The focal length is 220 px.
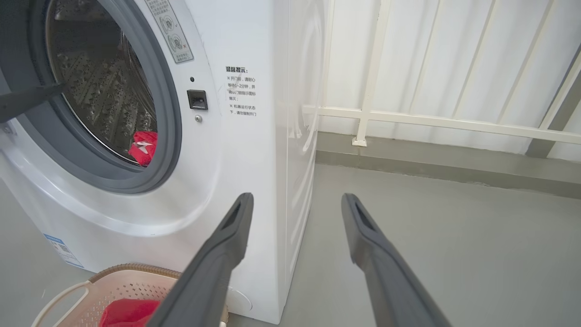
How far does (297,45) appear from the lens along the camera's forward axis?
0.270 m

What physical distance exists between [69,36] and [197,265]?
69.2 centimetres

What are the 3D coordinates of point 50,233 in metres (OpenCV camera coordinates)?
(-0.577, 0.124, 0.513)

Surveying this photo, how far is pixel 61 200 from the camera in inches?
16.86

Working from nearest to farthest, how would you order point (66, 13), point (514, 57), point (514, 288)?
point (66, 13)
point (514, 288)
point (514, 57)

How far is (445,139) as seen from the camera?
3.943 ft

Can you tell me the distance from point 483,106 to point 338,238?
38.63 inches

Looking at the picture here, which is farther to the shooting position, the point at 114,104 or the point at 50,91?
the point at 114,104

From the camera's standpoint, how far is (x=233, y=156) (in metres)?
0.271

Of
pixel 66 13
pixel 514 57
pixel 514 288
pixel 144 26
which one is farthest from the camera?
pixel 514 57

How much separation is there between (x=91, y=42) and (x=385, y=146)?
3.946 ft

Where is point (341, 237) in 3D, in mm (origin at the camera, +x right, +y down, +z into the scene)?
(172, 183, 734)

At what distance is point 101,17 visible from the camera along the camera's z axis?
52.1 centimetres

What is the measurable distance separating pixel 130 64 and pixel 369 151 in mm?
1023

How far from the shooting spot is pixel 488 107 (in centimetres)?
101.9

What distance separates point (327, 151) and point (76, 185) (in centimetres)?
94.2

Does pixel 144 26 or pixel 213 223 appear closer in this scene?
pixel 144 26

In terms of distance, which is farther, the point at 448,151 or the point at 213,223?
the point at 448,151

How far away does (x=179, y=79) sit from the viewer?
25.8 centimetres

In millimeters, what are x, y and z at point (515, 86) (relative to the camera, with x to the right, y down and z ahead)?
(959, -409, 892)

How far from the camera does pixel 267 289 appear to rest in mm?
411

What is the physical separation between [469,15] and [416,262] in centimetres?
103.8

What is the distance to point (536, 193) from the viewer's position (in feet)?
3.139
